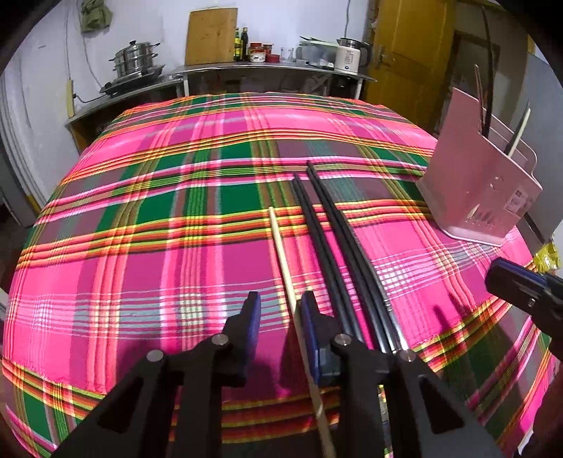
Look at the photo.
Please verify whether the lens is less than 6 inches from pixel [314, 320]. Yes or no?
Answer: Yes
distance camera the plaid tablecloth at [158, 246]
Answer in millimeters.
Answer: 145 millimeters
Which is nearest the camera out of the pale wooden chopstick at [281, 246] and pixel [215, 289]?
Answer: Pixel [215, 289]
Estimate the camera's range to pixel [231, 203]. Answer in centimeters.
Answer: 17.7 centimeters
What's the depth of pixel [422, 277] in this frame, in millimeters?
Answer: 141 millimeters
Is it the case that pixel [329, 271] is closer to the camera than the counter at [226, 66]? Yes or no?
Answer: Yes
